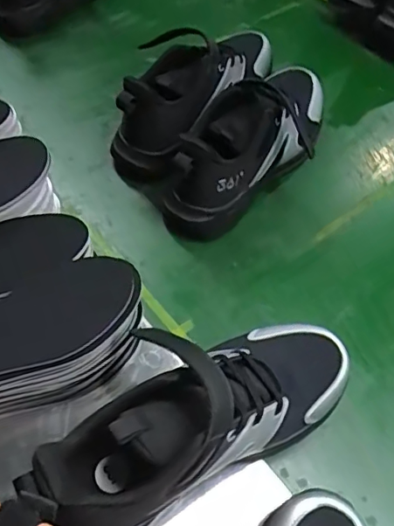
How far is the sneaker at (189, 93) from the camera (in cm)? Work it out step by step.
Edges: (118, 173), (262, 32)
Actual span parallel to the image plane: about 24.6 cm
Apparent span = sqrt((262 - 118)^2 + (173 - 32)^2) = 202 px
Focal length: about 520 px
Distance from the camera = focal length * actual span / apparent span = 520 * 24.6 / 202 = 63.3 cm
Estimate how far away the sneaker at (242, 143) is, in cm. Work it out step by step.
Edges: (163, 219), (320, 80)
Actual span parallel to the image plane: about 23.3 cm
Apparent span = sqrt((320 - 163)^2 + (219 - 80)^2) = 210 px
Distance from the camera = focal length * actual span / apparent span = 520 * 23.3 / 210 = 57.7 cm
